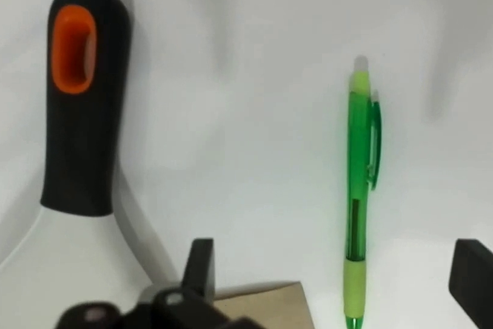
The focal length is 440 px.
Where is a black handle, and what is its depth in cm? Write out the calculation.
Pixel: (83, 107)
Endpoints: (46, 99), (123, 102)
Apparent size = sqrt((123 - 46)^2 + (102 - 99)^2) = 77 px
Actual size ≈ 3.7 cm
Distance from the camera = focal length * actual size / apparent size = 440 * 3.7 / 77 = 21.1 cm
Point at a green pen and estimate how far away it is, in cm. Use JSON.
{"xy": [357, 167], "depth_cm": 21.1}
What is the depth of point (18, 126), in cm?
24.7
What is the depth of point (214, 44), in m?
0.210
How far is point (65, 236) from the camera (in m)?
0.248
